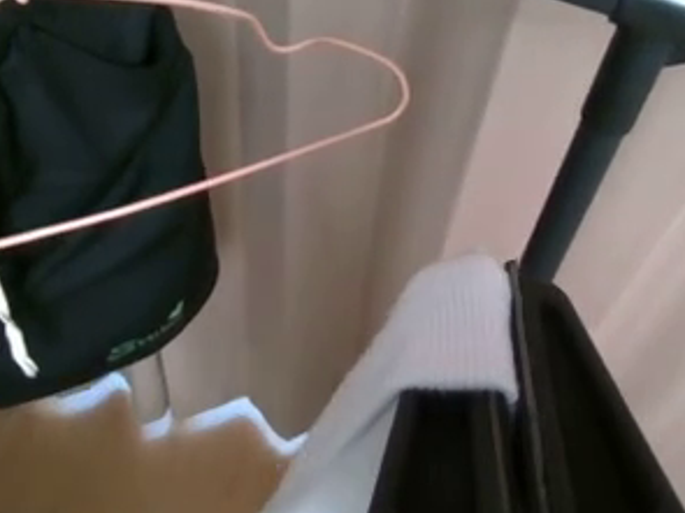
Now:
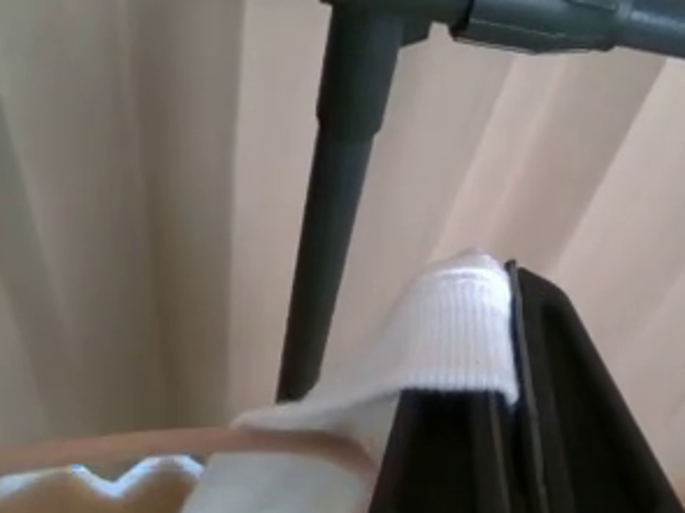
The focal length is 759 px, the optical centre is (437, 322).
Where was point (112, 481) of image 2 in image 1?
[286, 440]
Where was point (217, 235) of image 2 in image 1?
[435, 230]
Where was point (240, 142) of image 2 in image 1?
[477, 150]
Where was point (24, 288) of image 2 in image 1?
[264, 245]
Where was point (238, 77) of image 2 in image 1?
[489, 92]
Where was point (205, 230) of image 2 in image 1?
[426, 224]
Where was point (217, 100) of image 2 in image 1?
[465, 110]
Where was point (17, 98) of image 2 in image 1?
[304, 82]
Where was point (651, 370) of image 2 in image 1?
out of view
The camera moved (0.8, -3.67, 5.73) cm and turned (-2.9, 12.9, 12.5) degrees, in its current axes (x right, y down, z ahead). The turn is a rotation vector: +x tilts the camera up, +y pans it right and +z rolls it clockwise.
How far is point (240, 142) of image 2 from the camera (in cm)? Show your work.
In image 1: (477, 150)
Lens distortion: small
With the camera's turn undone = (477, 150) rotated by (2.9, -12.9, -12.5) degrees = (261, 120)
Parallax in y = 120 − 142 = -22 px
Pixels from centre = 120 − 322 = -202 px
Depth = (focal length × move down − pixels from centre × move ahead) / parallax = (759 × (-3.67) − (-202) × 5.73) / (-22) = (-2785.53 − (-1157.46)) / (-22) = -1628.07 / (-22) = 74.0 cm
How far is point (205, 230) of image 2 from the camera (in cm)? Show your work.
In image 1: (426, 224)
Lens distortion: small
With the camera's turn undone = (426, 224) rotated by (2.9, -12.9, -12.5) degrees = (226, 205)
Parallax in y = 205 − 230 = -25 px
Pixels from centre = 205 − 322 = -117 px
Depth = (focal length × move down − pixels from centre × move ahead) / parallax = (759 × (-3.67) − (-117) × 5.73) / (-25) = (-2785.53 − (-670.41)) / (-25) = -2115.12 / (-25) = 84.6 cm
